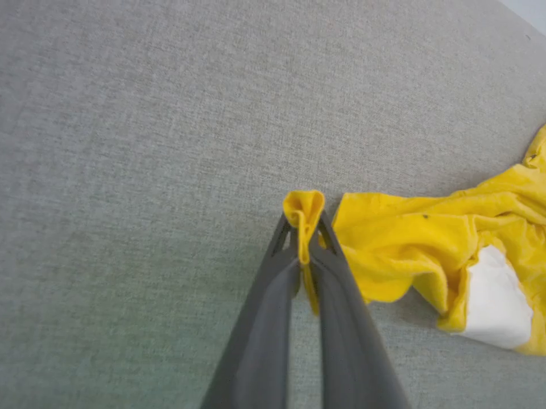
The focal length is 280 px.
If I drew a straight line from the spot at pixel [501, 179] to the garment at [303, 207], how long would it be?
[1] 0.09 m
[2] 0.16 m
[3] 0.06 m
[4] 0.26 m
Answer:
[2]
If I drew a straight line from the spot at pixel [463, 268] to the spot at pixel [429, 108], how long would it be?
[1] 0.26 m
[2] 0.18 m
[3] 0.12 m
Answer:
[3]
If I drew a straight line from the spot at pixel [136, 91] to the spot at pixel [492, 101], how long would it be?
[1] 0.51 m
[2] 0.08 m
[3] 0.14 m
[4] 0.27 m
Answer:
[4]
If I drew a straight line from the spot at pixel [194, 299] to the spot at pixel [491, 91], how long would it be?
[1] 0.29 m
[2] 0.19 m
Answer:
[1]
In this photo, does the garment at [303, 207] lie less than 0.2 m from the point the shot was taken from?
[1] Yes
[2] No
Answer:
[1]
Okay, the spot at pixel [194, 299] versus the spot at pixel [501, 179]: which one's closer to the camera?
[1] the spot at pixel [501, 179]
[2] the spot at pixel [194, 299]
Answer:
[2]
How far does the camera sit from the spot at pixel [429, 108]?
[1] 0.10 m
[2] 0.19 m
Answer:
[2]
